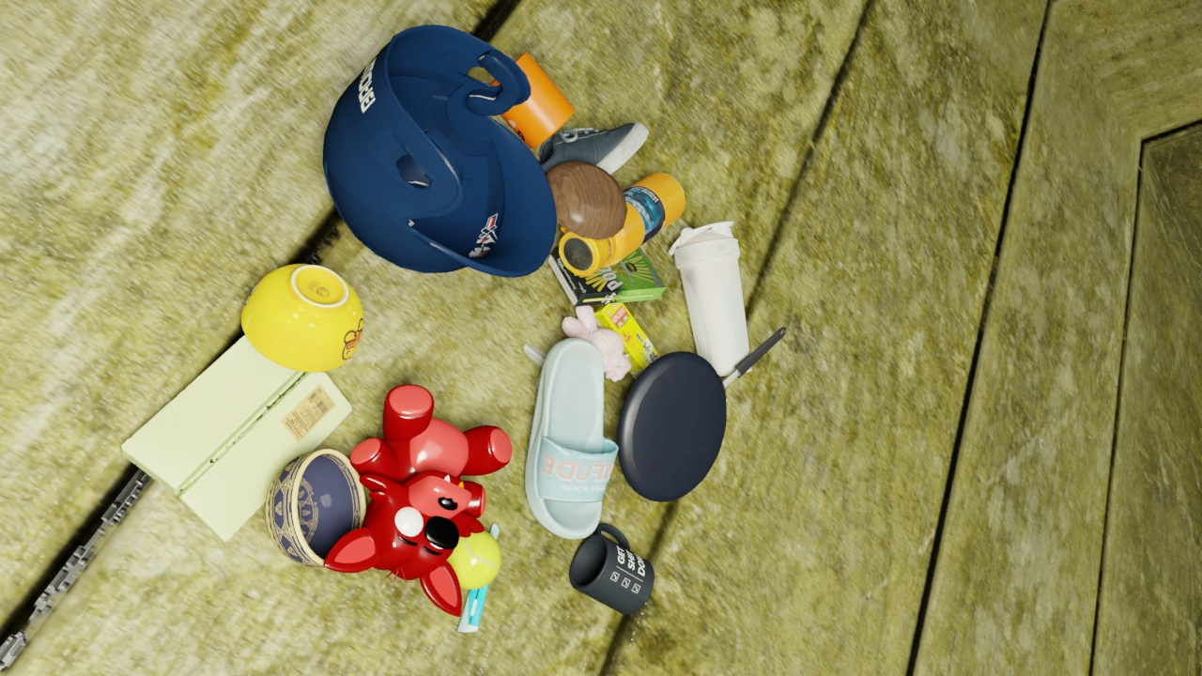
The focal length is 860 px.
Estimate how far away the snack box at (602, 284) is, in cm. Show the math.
Edges: (556, 277), (661, 280)
Actual size across the line of sight: about 14.2 cm
Apparent size = sqrt((661 - 556)^2 + (280 - 277)^2) = 105 px
Depth = focal length * actual size / apparent size = 860 * 14.2 / 105 = 116.3 cm
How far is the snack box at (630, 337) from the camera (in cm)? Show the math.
Edges: (607, 304), (646, 366)
Actual size across the line of sight: about 10.0 cm
Apparent size = sqrt((646 - 607)^2 + (366 - 304)^2) = 73 px
Depth = focal length * actual size / apparent size = 860 * 10.0 / 73 = 117.8 cm
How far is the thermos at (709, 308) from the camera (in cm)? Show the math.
Edges: (687, 227), (726, 376)
Actual size across the line of sight: about 22.3 cm
Apparent size = sqrt((726 - 687)^2 + (376 - 227)^2) = 154 px
Depth = focal length * actual size / apparent size = 860 * 22.3 / 154 = 124.5 cm
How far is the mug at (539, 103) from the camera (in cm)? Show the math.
Edges: (515, 60), (566, 121)
Actual size across the line of sight: about 10.5 cm
Apparent size = sqrt((566 - 515)^2 + (121 - 60)^2) = 80 px
Depth = focal length * actual size / apparent size = 860 * 10.5 / 80 = 112.9 cm
